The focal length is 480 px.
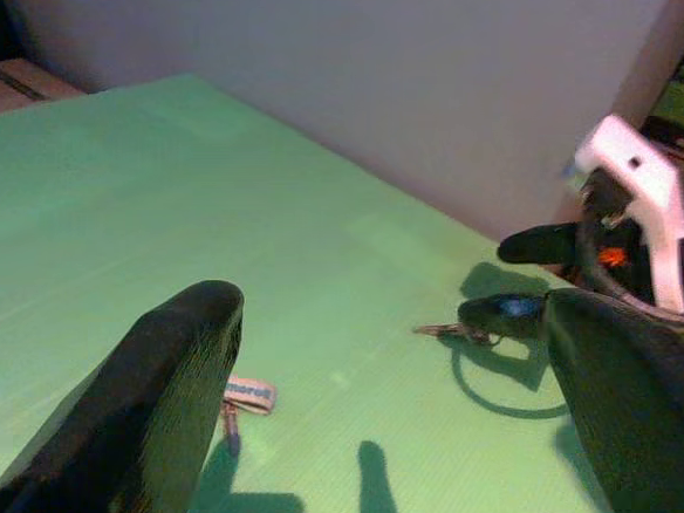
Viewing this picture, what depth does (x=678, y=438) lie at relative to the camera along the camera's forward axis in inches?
2.38

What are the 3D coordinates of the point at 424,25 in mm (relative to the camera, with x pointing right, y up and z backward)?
(64, 177, -367)

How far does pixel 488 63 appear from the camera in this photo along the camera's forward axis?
351 millimetres

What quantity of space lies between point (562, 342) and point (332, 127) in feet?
1.361

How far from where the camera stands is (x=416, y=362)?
29.7cm

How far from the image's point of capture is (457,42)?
0.358 meters

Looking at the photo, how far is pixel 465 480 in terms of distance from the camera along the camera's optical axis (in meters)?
0.246

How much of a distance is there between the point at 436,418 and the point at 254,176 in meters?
0.261

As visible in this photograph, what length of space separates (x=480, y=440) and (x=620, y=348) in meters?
0.214

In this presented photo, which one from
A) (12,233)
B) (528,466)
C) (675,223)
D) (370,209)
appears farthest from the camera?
(370,209)

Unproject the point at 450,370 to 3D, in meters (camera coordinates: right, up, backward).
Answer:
(0.068, -0.072, -0.296)

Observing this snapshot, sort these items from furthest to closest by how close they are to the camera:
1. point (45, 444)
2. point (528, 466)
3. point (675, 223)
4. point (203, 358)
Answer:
point (528, 466) → point (675, 223) → point (203, 358) → point (45, 444)

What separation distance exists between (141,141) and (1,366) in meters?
0.248

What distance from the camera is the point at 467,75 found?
1.199 ft

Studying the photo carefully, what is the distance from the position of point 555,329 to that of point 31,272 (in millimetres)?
331

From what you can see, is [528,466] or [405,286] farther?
[405,286]

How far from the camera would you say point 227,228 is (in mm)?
370

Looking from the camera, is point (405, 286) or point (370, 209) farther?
point (370, 209)

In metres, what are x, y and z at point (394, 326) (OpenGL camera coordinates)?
(0.035, -0.047, -0.318)

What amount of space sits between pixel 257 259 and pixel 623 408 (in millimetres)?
297

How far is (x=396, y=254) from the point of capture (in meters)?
0.371

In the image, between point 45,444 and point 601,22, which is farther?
point 601,22

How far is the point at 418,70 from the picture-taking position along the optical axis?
389 millimetres
